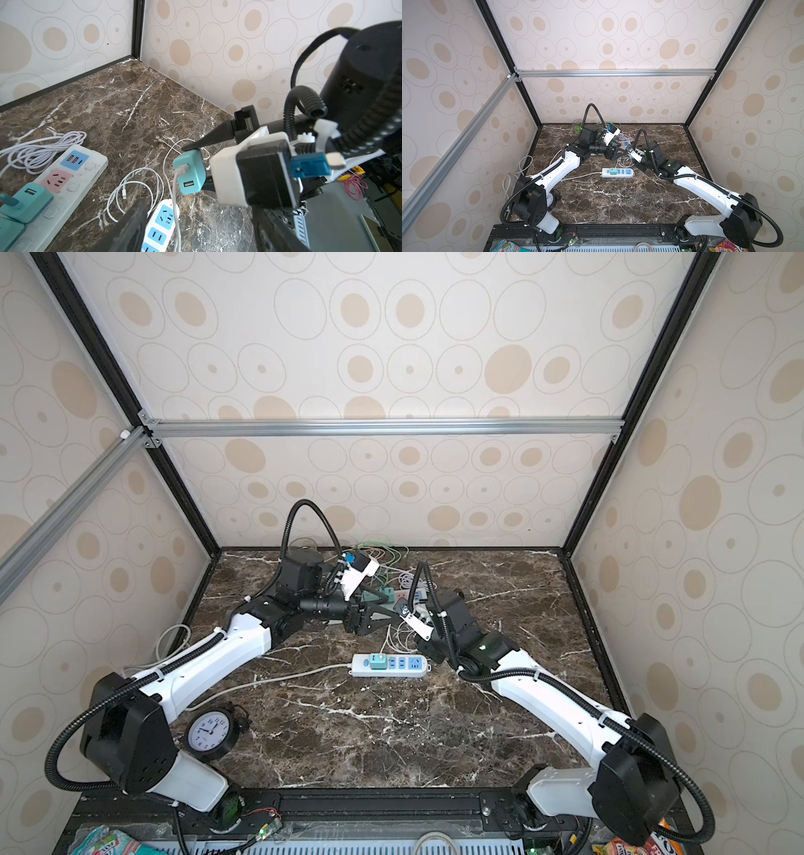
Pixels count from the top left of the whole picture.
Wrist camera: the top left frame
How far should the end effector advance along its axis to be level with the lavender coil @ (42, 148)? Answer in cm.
~17.9 cm.

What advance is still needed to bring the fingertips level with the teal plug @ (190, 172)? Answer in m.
~0.057 m.

